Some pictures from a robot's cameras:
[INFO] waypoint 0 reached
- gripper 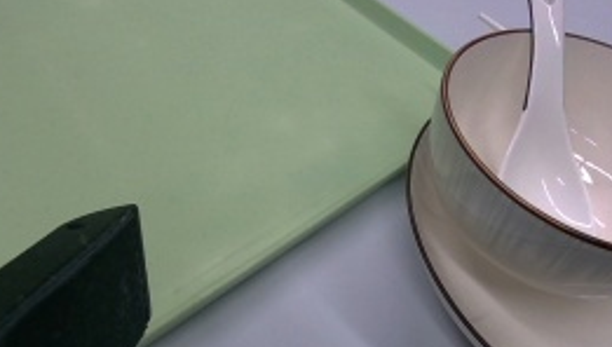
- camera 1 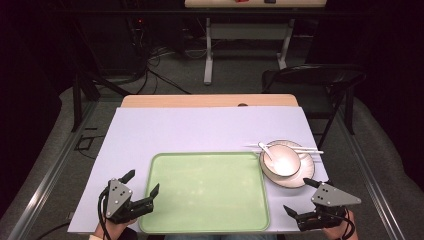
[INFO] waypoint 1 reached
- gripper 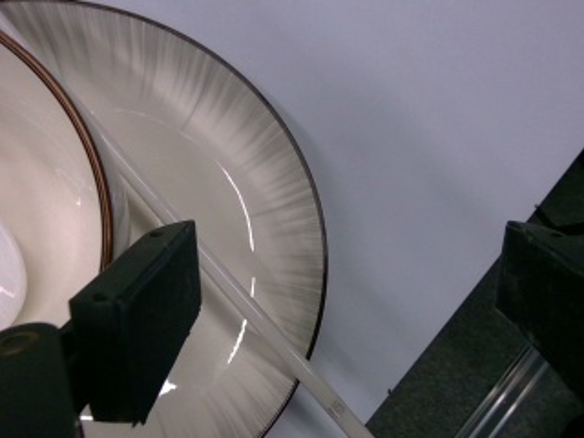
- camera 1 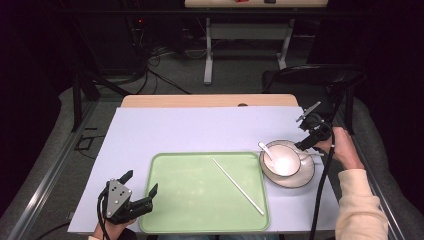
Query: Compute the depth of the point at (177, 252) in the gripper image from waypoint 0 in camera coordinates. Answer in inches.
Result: The depth is 8.0 in.
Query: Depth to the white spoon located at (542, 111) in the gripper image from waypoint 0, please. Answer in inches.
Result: It's 8.1 in away.
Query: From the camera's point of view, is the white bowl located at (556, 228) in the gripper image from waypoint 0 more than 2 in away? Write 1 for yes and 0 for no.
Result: 1
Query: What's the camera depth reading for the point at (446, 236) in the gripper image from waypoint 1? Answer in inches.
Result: Looks like 7.5 in.
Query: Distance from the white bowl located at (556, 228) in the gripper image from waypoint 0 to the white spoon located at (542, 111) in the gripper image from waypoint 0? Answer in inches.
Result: Approximately 3.2 in.
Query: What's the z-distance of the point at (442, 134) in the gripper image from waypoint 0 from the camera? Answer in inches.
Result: It's about 6.8 in away.
